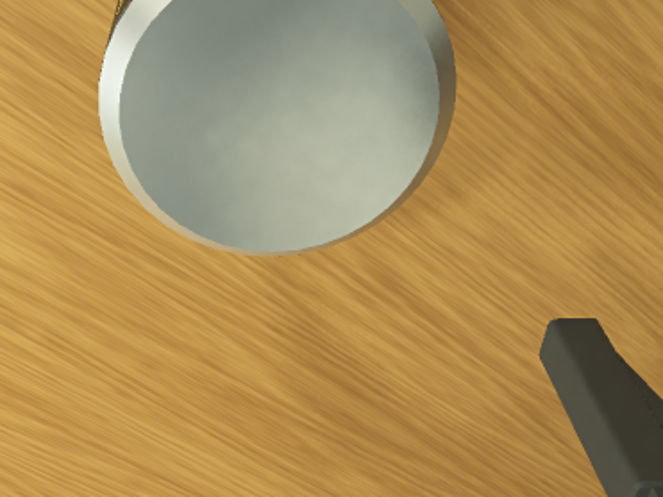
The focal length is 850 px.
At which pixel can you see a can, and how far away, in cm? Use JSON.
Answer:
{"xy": [270, 52], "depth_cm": 14.7}

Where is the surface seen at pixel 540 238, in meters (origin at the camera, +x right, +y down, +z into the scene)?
(0.077, -0.004, 0.331)

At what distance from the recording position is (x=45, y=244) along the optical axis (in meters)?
0.304

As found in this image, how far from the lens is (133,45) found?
14.3 centimetres

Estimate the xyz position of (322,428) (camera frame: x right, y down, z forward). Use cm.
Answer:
(-0.4, 7.9, 37.5)

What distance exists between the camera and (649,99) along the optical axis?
30.3cm

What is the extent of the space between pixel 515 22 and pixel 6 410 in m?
0.251

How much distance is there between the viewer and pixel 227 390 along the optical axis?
35.6cm

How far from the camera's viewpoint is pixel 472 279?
338mm

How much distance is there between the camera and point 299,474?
391mm

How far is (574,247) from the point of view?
0.335m

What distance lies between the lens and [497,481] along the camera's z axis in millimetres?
408
